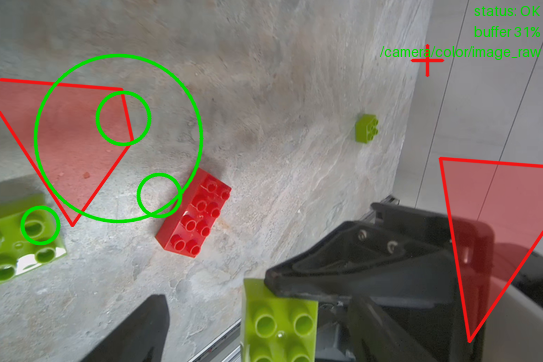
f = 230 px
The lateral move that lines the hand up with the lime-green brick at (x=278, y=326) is 0.8 cm right.
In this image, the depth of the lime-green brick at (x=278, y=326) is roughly 10.2 cm.
